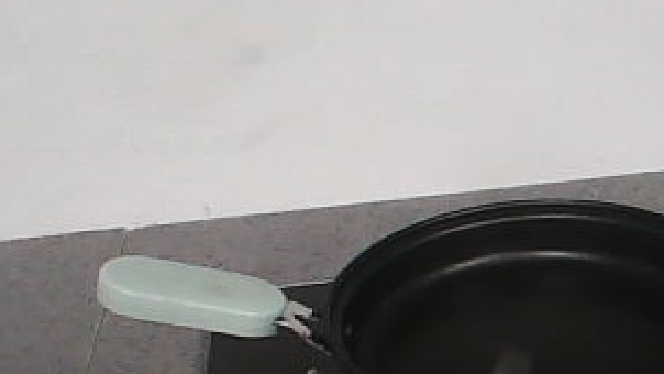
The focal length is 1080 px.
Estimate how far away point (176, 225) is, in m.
0.676
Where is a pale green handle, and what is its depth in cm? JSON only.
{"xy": [150, 289], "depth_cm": 37.9}
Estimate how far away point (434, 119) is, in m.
0.672
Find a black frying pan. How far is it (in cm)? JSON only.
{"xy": [629, 311], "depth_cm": 45.4}
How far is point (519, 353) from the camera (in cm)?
43.5
